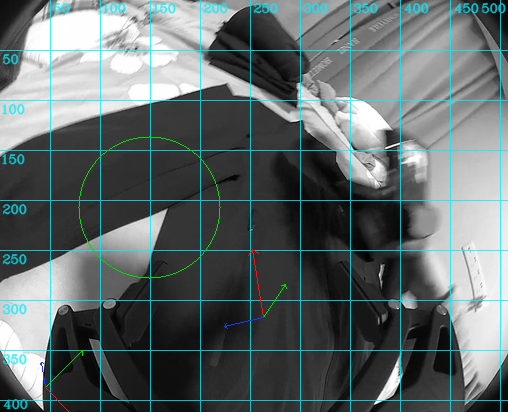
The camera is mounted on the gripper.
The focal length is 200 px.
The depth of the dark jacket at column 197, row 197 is 20.4 cm.
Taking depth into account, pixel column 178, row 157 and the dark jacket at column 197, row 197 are 4.7 cm apart.
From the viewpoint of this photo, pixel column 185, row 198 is 19.3 cm away.
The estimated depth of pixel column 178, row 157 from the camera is 19.1 cm.
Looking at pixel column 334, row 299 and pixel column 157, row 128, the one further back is pixel column 334, row 299.
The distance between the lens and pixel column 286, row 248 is 25.4 cm.
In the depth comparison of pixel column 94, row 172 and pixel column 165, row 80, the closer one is pixel column 94, row 172.
